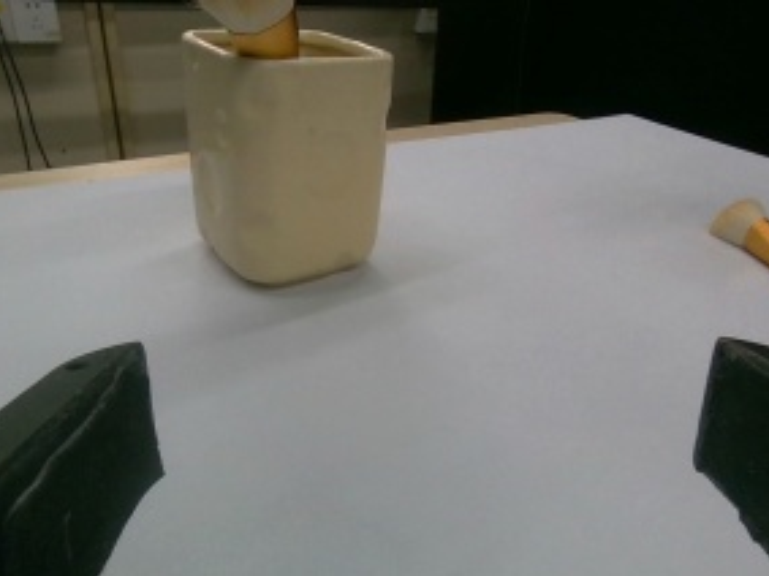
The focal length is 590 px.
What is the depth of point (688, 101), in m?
1.135
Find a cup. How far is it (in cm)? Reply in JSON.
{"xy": [283, 115], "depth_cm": 24.8}
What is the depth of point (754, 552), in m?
0.188
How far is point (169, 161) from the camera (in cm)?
50.4
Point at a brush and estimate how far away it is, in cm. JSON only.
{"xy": [740, 224], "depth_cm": 38.5}
